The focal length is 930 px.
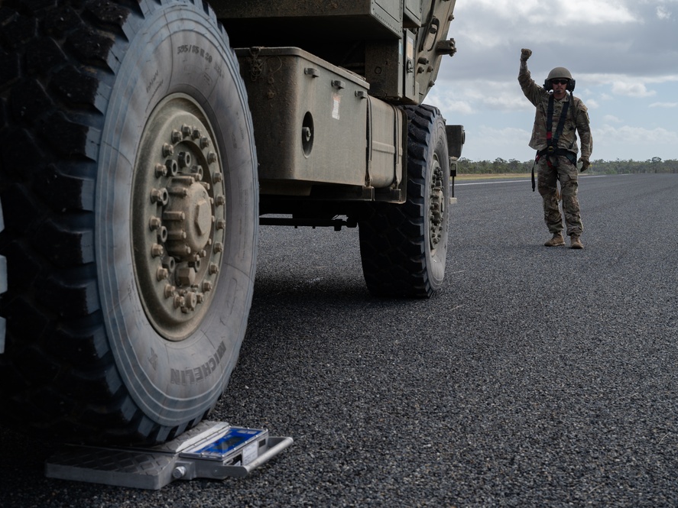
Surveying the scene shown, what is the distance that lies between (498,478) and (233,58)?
155 centimetres

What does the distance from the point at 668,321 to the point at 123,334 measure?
391 cm

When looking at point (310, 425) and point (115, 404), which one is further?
point (310, 425)

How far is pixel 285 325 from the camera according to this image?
16.4 feet

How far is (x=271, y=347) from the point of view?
440 centimetres

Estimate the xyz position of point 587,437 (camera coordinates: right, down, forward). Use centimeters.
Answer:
(82, 61, 309)

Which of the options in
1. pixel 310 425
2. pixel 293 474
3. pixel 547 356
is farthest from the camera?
pixel 547 356

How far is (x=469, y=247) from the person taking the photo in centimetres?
1001

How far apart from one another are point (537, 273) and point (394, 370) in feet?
12.9

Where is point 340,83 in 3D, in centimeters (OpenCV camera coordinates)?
(1, -73, 400)

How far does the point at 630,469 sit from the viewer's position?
9.13 feet

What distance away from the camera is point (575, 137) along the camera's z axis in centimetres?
1039

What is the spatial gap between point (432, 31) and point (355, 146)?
225 cm

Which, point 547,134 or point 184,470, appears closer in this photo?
point 184,470

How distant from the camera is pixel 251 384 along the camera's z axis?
3687mm

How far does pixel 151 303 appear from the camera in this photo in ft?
8.45

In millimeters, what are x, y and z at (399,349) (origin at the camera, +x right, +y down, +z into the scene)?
(287, 454, 4436)

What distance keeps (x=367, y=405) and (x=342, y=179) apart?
1.18 meters

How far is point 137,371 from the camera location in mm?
2367

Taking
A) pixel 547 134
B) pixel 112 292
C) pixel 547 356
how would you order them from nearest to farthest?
pixel 112 292
pixel 547 356
pixel 547 134

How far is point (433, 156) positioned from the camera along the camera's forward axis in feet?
20.1

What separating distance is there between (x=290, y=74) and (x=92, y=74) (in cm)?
134

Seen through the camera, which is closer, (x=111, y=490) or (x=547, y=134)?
(x=111, y=490)
